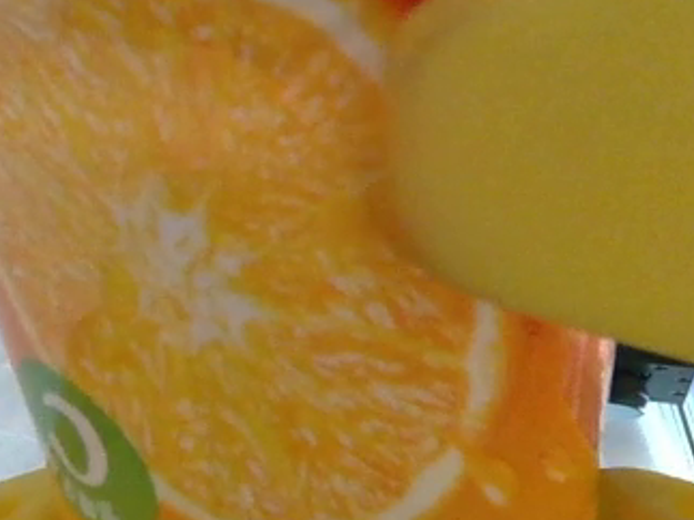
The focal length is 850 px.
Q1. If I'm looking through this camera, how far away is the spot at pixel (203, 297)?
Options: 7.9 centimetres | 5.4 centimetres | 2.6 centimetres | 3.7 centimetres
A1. 5.4 centimetres

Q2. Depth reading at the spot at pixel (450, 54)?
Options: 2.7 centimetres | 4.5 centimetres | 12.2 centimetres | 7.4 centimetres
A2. 4.5 centimetres

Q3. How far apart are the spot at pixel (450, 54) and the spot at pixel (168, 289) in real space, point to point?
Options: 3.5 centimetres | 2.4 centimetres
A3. 2.4 centimetres

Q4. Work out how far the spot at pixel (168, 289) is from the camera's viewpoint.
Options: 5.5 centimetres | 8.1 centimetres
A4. 5.5 centimetres

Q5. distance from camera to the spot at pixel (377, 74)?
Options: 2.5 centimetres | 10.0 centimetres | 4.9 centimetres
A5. 4.9 centimetres

